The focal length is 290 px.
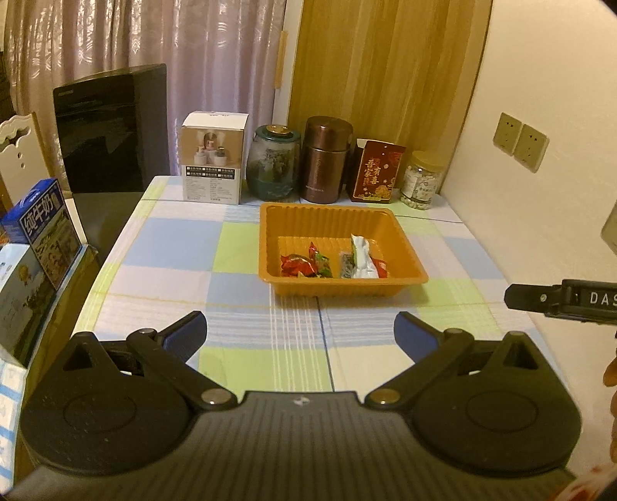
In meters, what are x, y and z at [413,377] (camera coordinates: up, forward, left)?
(-0.036, 0.066, -0.030)

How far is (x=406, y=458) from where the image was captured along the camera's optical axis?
4.0 cm

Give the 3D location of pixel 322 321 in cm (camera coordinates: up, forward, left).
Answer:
(-11.9, 42.8, -3.2)

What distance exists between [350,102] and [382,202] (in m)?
0.270

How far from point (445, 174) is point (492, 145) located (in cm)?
21.5

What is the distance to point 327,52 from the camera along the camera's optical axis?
0.551 m

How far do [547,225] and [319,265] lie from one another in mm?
488

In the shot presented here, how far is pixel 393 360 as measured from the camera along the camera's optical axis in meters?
0.379

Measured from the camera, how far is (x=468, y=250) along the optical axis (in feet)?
2.033

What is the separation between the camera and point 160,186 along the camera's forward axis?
0.656 metres

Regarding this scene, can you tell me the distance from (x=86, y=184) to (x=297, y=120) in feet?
2.308

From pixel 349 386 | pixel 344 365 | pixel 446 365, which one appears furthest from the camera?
pixel 344 365

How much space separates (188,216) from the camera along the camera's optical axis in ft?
1.893

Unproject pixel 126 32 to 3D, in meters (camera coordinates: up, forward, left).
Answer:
(1.068, 0.955, 0.886)

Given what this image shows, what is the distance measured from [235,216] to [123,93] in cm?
48.1

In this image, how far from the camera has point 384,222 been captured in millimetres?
574

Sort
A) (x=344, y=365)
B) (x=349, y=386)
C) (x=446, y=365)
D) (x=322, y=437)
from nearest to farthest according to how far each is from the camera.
(x=322, y=437) → (x=446, y=365) → (x=349, y=386) → (x=344, y=365)

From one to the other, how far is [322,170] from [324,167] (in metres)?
0.010

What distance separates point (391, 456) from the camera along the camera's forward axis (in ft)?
0.134

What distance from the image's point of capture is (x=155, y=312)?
0.385m

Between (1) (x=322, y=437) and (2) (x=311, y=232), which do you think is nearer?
(1) (x=322, y=437)

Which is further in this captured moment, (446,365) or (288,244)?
(288,244)

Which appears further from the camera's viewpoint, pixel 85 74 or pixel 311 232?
pixel 85 74
